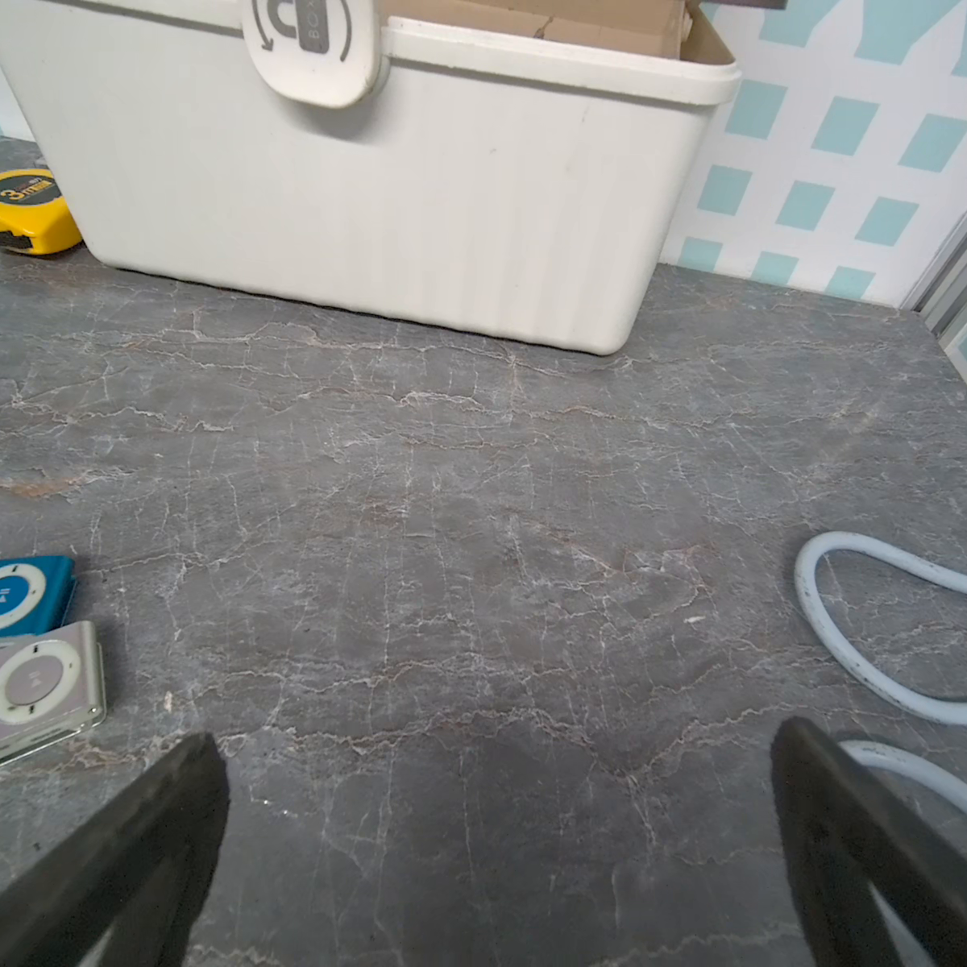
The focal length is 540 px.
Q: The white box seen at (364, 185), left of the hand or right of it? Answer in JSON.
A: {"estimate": "left"}
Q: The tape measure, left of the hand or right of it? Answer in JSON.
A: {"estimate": "left"}
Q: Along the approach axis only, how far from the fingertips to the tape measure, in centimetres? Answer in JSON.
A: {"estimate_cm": 26.0}
